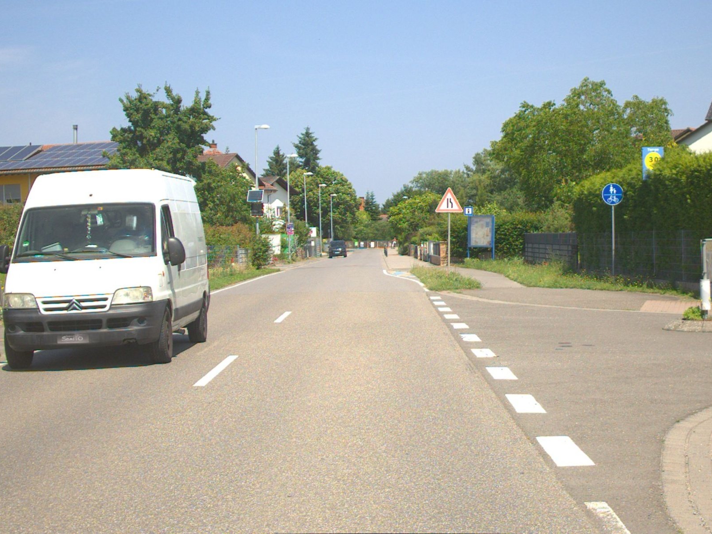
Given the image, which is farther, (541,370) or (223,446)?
(541,370)

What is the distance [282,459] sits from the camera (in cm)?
1048

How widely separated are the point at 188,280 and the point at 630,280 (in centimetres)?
2275

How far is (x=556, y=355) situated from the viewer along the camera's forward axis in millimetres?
19116

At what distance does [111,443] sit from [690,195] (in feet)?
91.7

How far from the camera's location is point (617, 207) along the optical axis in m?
46.6

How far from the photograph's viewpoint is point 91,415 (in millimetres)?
12973

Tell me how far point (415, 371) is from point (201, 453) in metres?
6.76

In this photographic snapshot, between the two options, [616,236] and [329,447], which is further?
[616,236]

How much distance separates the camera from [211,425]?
1224 cm

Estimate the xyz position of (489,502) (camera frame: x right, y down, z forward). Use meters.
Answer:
(0.77, 1.35, 8.79)

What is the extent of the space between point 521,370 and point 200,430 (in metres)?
6.09

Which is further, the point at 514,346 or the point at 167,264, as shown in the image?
the point at 514,346

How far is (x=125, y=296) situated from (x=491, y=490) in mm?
10164

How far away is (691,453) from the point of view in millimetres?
10728

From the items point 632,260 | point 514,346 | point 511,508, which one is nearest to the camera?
point 511,508

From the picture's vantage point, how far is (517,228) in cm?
7314

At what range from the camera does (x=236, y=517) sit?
8.24m

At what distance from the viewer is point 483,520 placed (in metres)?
8.11

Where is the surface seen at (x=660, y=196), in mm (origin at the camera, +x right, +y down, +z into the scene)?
(7956, -1846, 39684)

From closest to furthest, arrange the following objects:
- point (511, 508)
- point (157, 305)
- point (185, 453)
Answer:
point (511, 508), point (185, 453), point (157, 305)

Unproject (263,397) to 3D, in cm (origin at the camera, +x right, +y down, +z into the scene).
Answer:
(-87, 122, 1434)

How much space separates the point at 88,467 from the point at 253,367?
751cm
